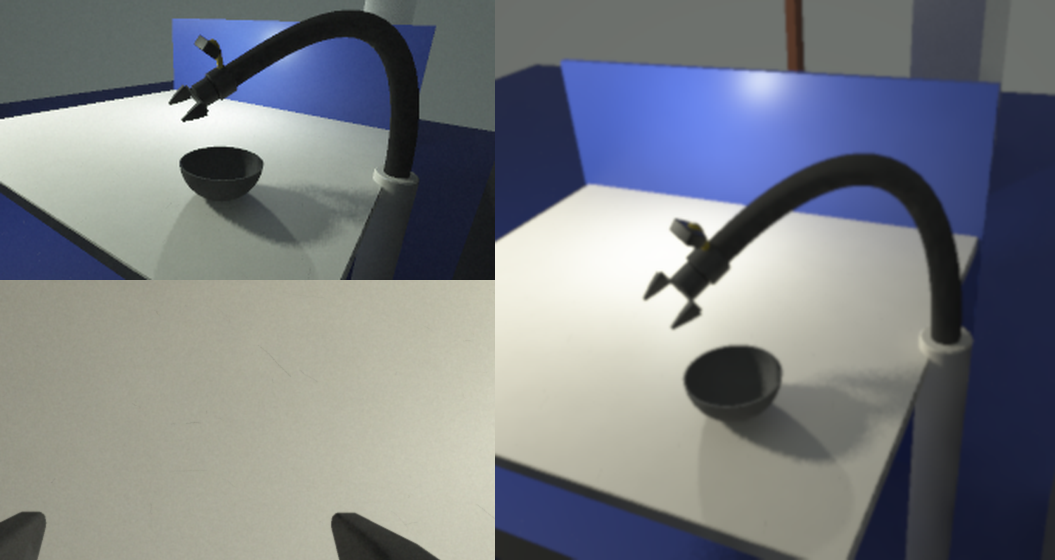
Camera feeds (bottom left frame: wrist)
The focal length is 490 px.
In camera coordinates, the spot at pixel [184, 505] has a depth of 27 cm.
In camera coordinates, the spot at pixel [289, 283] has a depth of 42 cm.
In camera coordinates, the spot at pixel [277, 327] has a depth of 38 cm.
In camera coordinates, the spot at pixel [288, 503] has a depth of 29 cm.
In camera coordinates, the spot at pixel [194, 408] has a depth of 31 cm.
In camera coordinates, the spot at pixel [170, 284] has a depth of 37 cm.
